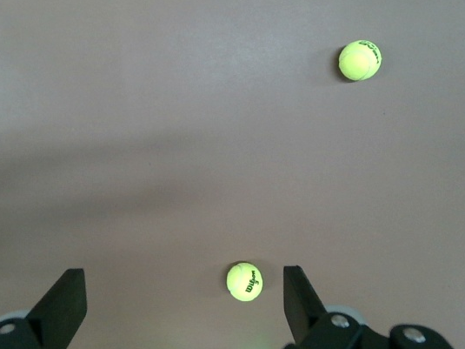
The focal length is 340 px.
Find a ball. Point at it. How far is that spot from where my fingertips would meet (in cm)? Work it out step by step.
Where the fingertips would meet: at (185, 271), depth ≈ 16.4 cm
Ball: at (360, 57), depth ≈ 55.3 cm
Ahead = object depth - fingertip depth = 55.3 - 16.4 = 38.9 cm
Right of the fingertips ≈ 26.4 cm
Down from the fingertips ≈ -21.2 cm
Total distance = √(ahead² + right² + down²) = √(38.9² + 26.4² + (-21.2)²) = 51.6 cm
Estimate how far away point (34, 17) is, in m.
0.580
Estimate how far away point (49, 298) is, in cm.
12.1
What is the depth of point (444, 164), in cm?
64.2
